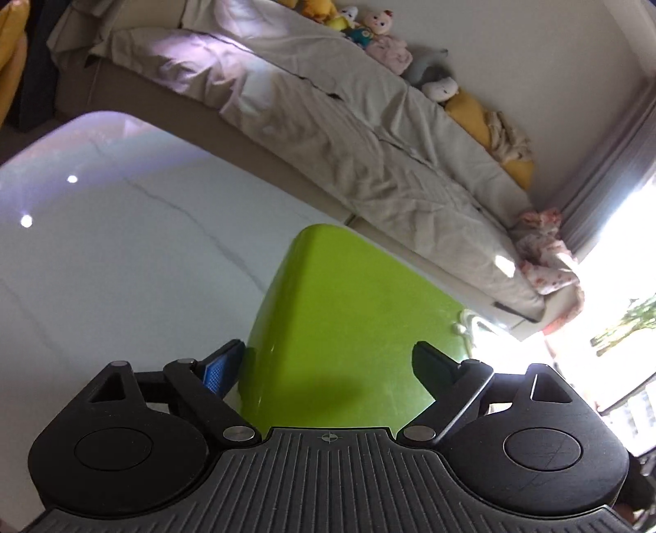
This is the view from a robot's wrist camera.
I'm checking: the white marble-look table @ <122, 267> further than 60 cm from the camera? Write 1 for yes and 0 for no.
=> 0
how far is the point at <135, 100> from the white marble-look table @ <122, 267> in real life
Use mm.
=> 842 mm.
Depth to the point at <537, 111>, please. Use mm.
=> 1395 mm.
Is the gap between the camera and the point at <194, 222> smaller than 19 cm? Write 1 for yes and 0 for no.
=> 0
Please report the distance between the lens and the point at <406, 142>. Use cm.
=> 140.7 cm.
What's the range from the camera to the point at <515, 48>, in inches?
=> 46.2 in.
